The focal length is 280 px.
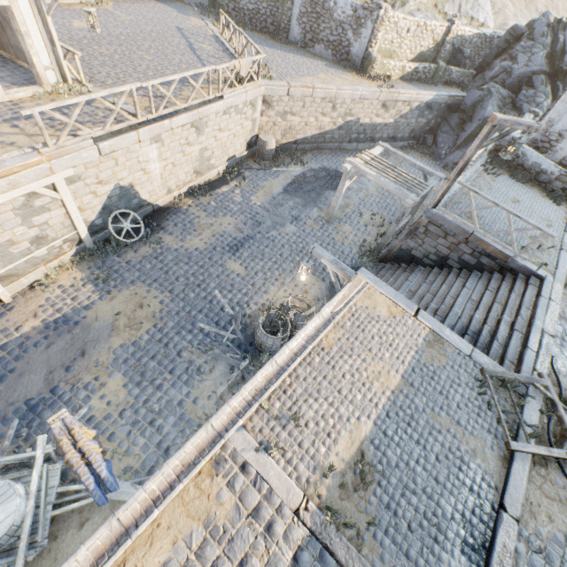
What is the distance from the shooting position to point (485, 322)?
25.5 ft

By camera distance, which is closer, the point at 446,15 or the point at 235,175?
the point at 235,175

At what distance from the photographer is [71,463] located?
160 inches

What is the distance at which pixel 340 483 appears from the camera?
14.3 feet

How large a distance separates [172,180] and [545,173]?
16.1 meters

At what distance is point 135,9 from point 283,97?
1233 centimetres

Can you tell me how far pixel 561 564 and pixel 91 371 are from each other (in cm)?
1010

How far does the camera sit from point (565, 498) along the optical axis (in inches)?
190

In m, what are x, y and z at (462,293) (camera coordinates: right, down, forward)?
(5.69, 0.32, 9.03)

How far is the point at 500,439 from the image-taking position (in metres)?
5.26

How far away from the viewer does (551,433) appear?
18.0 feet

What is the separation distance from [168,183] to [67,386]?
823 cm

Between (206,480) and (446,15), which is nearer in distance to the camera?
(206,480)

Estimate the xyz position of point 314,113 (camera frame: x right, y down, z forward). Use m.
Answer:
(1.78, -9.61, 16.06)

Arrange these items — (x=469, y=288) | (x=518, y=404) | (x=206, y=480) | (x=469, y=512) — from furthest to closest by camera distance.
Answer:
(x=469, y=288) → (x=518, y=404) → (x=469, y=512) → (x=206, y=480)

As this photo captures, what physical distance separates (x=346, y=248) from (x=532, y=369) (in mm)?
7768

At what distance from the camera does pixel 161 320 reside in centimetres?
894

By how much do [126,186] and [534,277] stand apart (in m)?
13.8

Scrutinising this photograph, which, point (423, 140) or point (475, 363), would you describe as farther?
point (423, 140)

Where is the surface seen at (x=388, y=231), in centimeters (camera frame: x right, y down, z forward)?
(432, -213, 1166)

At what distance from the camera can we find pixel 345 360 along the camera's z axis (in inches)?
223

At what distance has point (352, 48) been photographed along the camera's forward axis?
18.1 meters

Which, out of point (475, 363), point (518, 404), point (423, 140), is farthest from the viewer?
point (423, 140)
